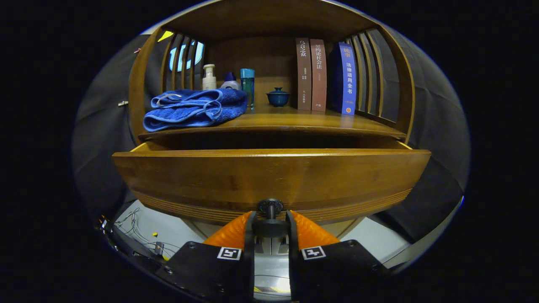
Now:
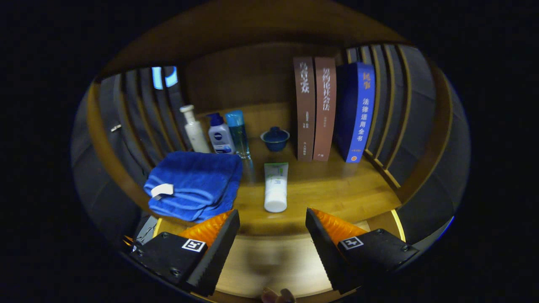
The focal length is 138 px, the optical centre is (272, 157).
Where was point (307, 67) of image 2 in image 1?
[305, 42]
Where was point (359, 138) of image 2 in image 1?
[349, 91]
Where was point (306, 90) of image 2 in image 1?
[304, 54]
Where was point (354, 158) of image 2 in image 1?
[348, 110]
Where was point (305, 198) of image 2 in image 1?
[306, 118]
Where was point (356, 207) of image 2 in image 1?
[358, 125]
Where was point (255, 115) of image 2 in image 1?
[261, 85]
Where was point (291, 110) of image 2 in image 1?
[292, 84]
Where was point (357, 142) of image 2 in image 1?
[348, 94]
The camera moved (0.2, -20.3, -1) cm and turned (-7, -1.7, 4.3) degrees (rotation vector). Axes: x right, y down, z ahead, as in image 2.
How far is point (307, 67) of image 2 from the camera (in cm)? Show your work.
Match in image 1: (305, 42)
Lens distortion: too large to triangulate
Depth by eye ≈ 19.9 cm
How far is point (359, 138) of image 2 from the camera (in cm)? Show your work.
Match in image 1: (349, 91)
Lens distortion: too large to triangulate
Depth by eye ≈ 26.4 cm
